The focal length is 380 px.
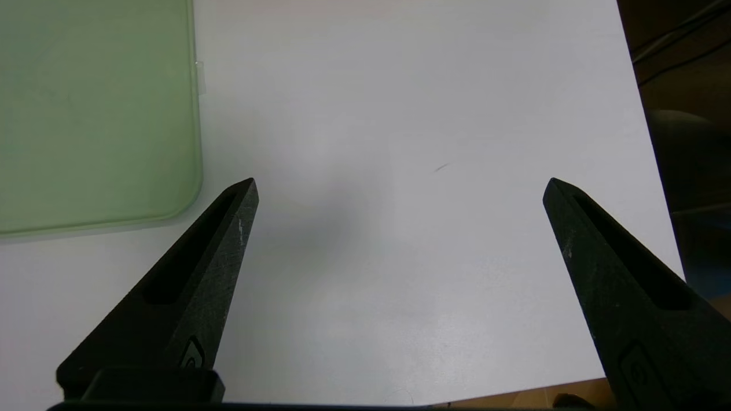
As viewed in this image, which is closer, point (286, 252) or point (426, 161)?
point (286, 252)

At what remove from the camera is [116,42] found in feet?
1.070

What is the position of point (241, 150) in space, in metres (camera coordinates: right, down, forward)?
(-0.105, -0.046, 0.317)

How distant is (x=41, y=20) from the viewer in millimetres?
325

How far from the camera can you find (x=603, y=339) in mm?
85

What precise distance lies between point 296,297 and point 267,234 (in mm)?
56

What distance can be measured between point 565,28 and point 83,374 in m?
0.428

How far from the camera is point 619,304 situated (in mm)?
80

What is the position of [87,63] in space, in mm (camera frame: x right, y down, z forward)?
(-238, -122, 321)

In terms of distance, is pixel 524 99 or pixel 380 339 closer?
pixel 380 339

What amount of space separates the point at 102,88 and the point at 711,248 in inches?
64.15

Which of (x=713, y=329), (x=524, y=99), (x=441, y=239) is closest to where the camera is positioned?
(x=713, y=329)

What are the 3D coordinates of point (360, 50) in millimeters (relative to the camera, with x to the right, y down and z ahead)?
(-4, -140, 340)

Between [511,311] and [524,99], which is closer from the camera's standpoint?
[511,311]

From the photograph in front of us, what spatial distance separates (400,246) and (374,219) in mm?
31

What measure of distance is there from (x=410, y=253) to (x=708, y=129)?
1543 mm

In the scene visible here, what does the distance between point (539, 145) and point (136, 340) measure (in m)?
0.341

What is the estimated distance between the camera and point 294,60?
13.17 inches

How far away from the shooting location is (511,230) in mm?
319

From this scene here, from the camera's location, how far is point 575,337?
1.003 feet

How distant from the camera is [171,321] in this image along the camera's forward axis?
7.2 centimetres

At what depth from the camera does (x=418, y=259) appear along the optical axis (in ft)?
1.017

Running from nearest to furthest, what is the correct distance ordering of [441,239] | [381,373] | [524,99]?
[381,373] → [441,239] → [524,99]
